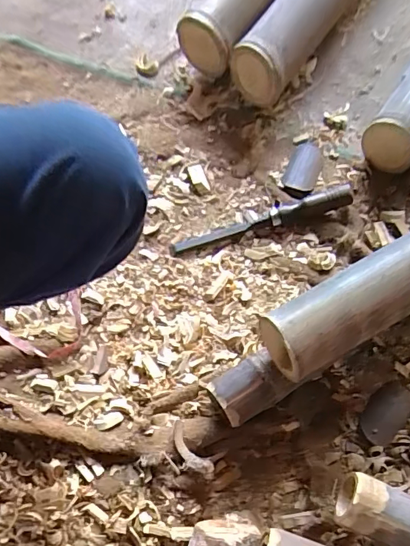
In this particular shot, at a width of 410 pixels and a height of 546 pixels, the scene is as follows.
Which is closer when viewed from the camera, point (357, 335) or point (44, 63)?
point (357, 335)

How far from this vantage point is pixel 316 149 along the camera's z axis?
0.687 m

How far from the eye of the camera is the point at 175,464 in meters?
0.469

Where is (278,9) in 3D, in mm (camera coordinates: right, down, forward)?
(100, -315, 709)

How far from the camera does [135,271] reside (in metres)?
0.611

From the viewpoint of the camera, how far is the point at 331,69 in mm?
751

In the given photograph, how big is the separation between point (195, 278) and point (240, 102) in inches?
10.39

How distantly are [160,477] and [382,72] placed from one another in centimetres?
63.6

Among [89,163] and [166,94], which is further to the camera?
[166,94]

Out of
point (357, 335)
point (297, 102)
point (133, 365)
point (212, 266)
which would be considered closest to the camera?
point (357, 335)

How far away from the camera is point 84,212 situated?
1.152 feet

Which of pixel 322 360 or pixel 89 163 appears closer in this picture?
pixel 89 163

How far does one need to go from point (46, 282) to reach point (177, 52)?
49.5 cm

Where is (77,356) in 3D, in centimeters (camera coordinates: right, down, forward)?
(-15.4, 10.9, 56.0)

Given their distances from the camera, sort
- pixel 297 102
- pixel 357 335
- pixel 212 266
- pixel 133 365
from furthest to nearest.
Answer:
pixel 297 102 → pixel 212 266 → pixel 133 365 → pixel 357 335

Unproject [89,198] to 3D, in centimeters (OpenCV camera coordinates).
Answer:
(-7.8, -4.2, 34.9)

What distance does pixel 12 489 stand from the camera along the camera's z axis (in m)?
0.485

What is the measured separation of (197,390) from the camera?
0.520 m

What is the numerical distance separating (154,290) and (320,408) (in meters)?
0.253

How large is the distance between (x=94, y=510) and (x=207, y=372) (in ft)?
0.667

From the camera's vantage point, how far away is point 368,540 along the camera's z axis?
1.388 ft

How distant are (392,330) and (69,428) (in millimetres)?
403

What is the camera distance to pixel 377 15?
2.560 feet
